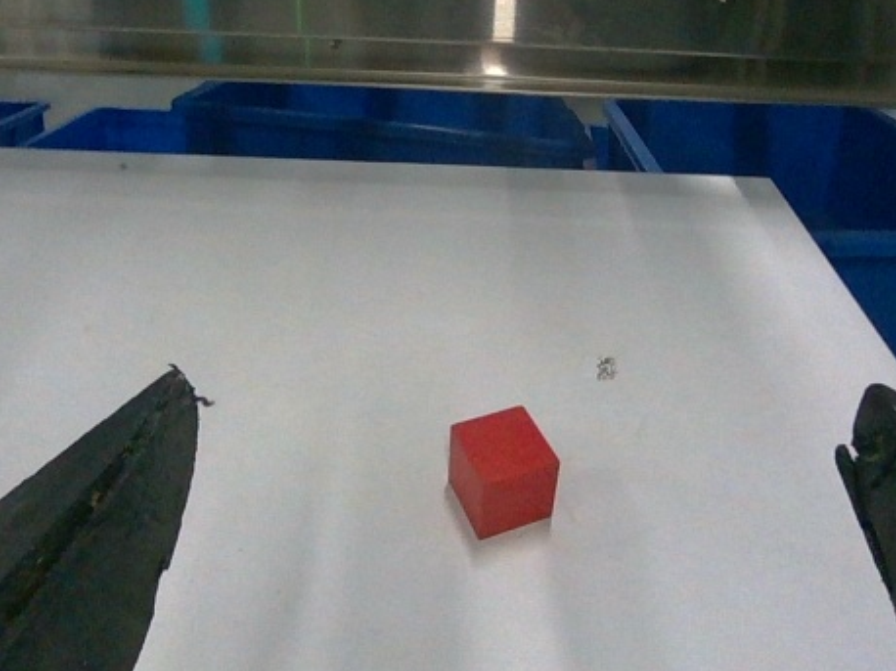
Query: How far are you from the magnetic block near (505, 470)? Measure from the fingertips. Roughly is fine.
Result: Around 0.23 meters.
